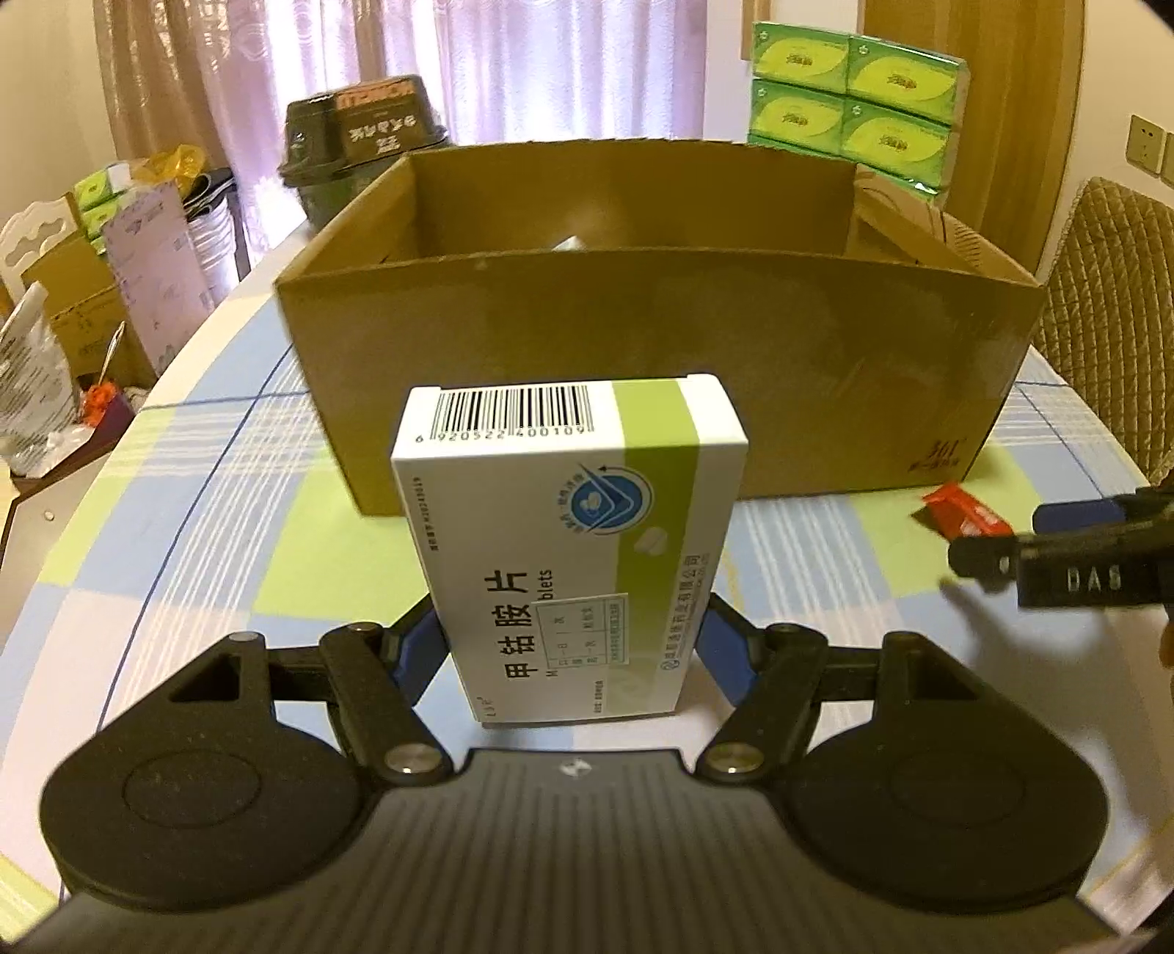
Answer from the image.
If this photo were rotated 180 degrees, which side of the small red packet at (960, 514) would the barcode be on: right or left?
Right.
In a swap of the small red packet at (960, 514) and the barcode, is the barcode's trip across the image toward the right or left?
Right.
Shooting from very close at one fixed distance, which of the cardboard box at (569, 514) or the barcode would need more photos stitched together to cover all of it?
The cardboard box.
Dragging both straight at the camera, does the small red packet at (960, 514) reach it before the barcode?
No.
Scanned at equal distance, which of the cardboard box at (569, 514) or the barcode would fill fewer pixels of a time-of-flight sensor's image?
The barcode.
